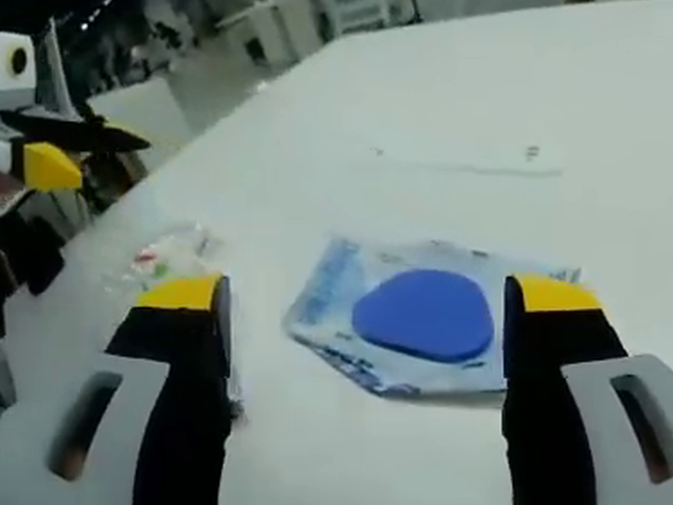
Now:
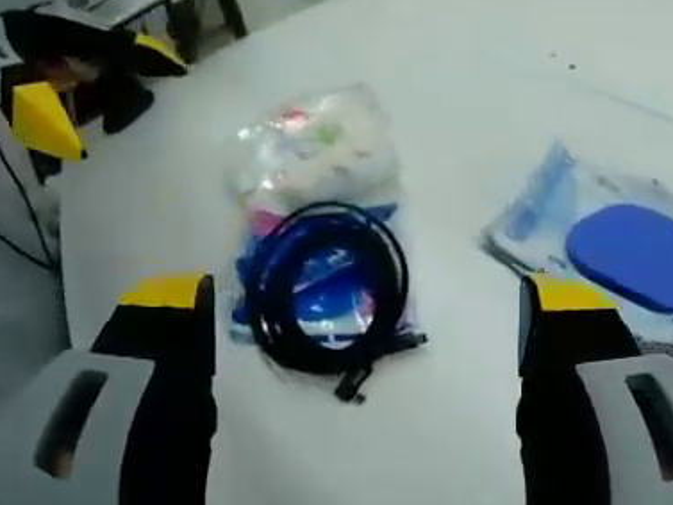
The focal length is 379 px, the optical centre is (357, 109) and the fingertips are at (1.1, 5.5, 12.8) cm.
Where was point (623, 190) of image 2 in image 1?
[407, 258]
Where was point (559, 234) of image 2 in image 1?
[346, 312]
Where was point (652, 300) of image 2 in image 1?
[436, 354]
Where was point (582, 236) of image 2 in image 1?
[365, 311]
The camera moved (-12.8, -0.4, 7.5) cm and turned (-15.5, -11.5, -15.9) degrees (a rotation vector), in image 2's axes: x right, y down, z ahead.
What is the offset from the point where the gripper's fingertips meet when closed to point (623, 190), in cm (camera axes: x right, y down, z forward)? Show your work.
Same point in image 1: (407, 258)
Lens distortion: too large to triangulate
Depth by eye ≈ 23.4 cm
Right of the camera ≈ 20.5 cm
Down from the camera ≈ 6.2 cm
Offset = (right, down, depth) - fingertips = (20.5, 6.2, 23.4) - (1.1, 5.5, 12.8) = (19.4, 0.7, 10.6) cm
Between the fingers? no
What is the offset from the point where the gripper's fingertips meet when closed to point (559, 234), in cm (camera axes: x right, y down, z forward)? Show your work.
Same point in image 1: (346, 312)
Lens distortion: too large to triangulate
Depth by eye ≈ 22.9 cm
Right of the camera ≈ 14.3 cm
Down from the camera ≈ 8.8 cm
Offset = (right, down, depth) - fingertips = (14.3, 8.8, 22.9) - (1.1, 5.5, 12.8) = (13.2, 3.3, 10.1) cm
Between the fingers? no
